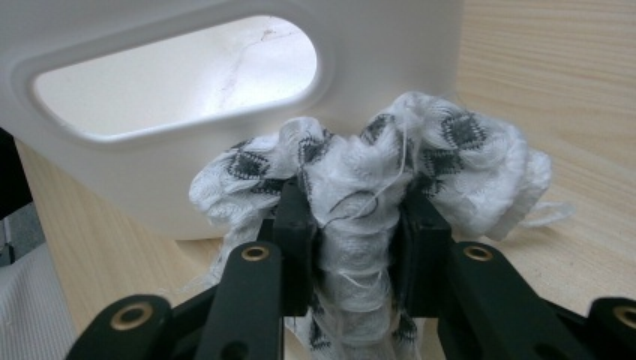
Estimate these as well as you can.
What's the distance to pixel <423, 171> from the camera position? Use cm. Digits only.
8.9
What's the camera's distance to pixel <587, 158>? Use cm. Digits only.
15.5
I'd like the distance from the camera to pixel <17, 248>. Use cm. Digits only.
110.6
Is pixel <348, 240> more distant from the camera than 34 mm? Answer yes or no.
yes
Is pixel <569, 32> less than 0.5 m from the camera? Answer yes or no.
yes
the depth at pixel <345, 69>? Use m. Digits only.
0.081
